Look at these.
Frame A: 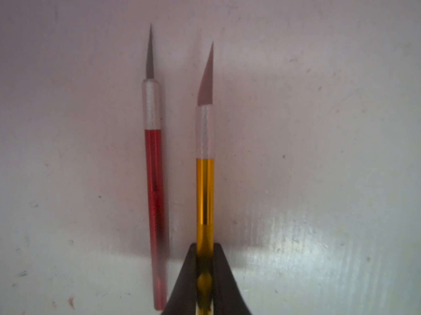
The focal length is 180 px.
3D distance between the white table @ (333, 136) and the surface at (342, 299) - 8.2 cm.
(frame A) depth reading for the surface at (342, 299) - 9.7 cm.
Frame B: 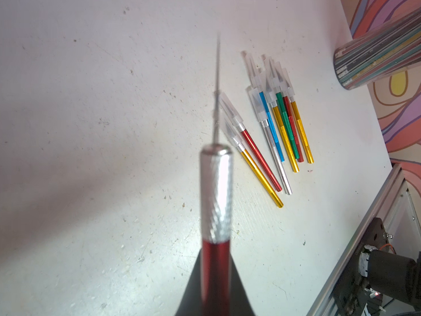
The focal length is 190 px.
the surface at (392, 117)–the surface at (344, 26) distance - 24.3 cm.
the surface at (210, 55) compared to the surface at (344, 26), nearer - The surface at (210, 55).
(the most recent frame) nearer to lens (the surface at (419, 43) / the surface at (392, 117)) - The surface at (419, 43).
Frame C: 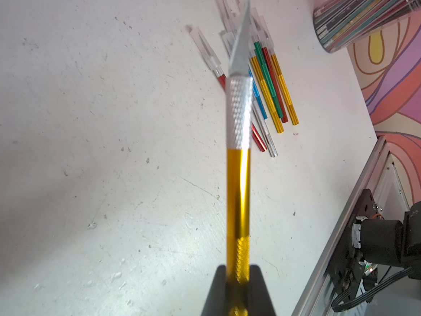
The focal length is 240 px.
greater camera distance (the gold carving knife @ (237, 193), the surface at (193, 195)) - The surface at (193, 195).
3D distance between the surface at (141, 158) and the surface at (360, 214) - 37.6 cm.
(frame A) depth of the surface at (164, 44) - 7.8 cm.
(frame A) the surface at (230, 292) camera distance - 6.4 cm.
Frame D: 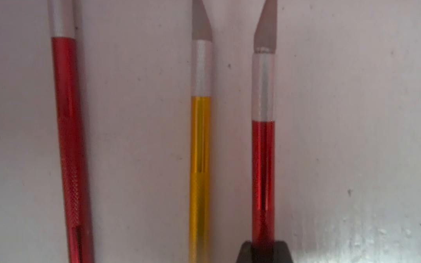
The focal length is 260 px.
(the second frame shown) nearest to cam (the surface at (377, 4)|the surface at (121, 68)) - The surface at (121, 68).
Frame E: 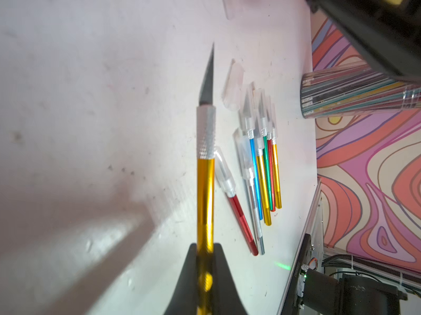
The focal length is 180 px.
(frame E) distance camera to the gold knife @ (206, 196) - 7.6 cm.
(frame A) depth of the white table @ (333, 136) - 8.1 cm.
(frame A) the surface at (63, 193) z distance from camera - 9.3 cm.
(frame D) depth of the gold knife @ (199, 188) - 10.6 cm.
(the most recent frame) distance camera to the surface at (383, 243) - 54.5 cm.
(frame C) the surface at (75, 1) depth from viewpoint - 17.7 cm.
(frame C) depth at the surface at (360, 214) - 39.1 cm.
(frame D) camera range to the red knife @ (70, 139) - 11.3 cm.
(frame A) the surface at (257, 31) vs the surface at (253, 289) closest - The surface at (257, 31).
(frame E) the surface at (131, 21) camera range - 8.2 cm.
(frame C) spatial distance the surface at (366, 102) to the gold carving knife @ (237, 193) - 61.8 cm.
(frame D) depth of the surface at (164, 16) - 10.4 cm.
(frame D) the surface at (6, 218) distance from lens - 12.7 cm.
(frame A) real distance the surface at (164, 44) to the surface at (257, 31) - 4.1 cm.
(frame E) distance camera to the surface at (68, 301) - 7.1 cm.
